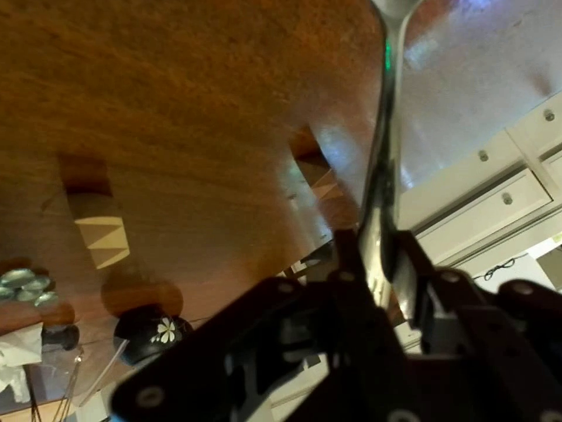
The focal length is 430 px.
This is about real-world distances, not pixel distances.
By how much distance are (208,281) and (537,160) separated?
1397 mm

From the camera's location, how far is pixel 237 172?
299 mm

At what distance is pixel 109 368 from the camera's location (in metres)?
0.429

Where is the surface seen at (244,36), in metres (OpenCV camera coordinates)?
(-0.016, -0.077, 0.189)

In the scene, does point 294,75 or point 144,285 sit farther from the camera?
point 144,285

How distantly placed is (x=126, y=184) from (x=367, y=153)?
19.8 centimetres

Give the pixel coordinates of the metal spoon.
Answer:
[390,105]

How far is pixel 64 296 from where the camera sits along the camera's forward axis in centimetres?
36.9

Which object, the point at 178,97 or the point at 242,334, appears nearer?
the point at 242,334

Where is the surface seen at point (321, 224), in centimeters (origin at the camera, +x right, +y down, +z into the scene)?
(4.7, 1.6, 48.9)

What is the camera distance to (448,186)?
5.435ft

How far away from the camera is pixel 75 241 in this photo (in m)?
0.293

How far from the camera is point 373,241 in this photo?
0.529 ft

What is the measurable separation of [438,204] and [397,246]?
1624 mm

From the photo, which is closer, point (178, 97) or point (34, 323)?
point (178, 97)

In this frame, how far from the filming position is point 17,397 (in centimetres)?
40.6

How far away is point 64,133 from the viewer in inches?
7.81

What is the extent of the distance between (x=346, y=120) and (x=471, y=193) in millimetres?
1469
